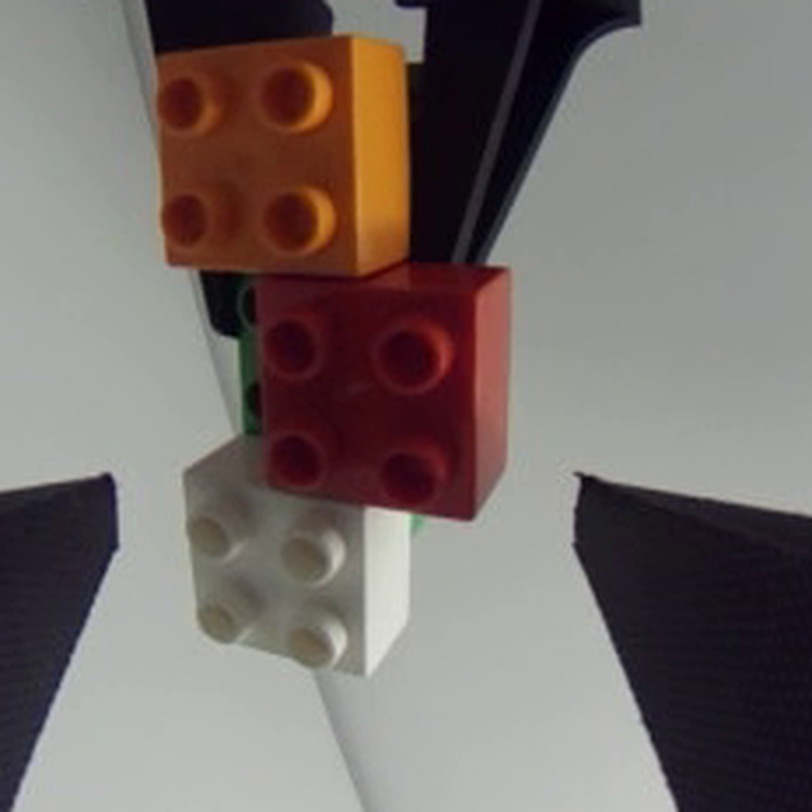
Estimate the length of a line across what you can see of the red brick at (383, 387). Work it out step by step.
Real size ~ 3.2 cm
Endpoints: (383, 274), (383, 509)
Apparent size = 509 - 274 = 235 px
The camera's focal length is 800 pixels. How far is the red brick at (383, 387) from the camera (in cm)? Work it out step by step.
Depth = focal length * real size / apparent size = 800 * 3.2 / 235 = 10.9 cm
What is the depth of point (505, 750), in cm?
64.5
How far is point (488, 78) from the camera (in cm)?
11.5
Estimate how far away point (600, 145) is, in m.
0.686
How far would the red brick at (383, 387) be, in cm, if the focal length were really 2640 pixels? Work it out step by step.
Depth = focal length * real size / apparent size = 2640 * 3.2 / 235 = 35.9 cm
